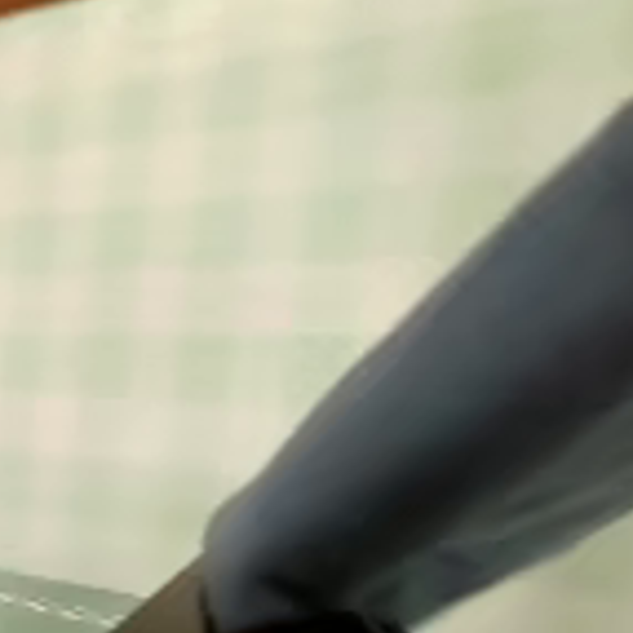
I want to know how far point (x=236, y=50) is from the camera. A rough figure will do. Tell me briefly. The estimated depth of point (x=236, y=50) from the camera is 59 centimeters.
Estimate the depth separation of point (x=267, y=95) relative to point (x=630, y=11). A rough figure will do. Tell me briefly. The range offset of point (x=267, y=95) beyond point (x=630, y=11) is 10 centimeters.
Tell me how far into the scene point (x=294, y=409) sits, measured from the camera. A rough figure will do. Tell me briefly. Point (x=294, y=409) is at a depth of 55 centimeters.
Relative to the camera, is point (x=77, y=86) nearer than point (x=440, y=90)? nope
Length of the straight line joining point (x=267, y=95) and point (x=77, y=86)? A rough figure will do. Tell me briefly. The Euclidean distance from point (x=267, y=95) to point (x=77, y=86) measures 15 centimeters.
